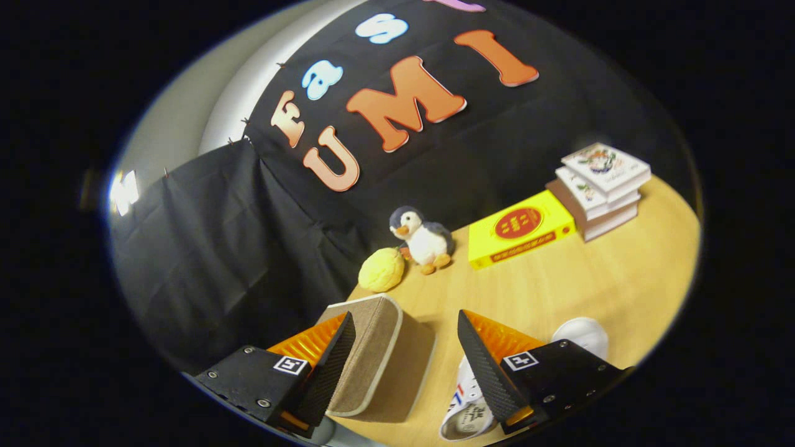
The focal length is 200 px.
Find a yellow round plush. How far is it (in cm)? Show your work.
Pixel: (381, 270)
Opposite edges: (362, 265), (404, 274)
Apparent span = √((404 − 362)² + (274 − 265)²) = 43 px
Physical span ≈ 13.9 cm
Depth = focal length × physical span / apparent span = 200 × 13.9 / 43 = 64.7 cm
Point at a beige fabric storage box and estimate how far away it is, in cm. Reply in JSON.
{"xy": [372, 354], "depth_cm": 24.6}
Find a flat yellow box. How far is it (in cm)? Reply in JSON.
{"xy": [518, 236], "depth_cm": 41.7}
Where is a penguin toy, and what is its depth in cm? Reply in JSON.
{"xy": [422, 239], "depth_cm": 57.9}
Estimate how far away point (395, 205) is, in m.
0.88
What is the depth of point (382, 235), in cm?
103.8
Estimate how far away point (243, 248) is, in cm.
81.6
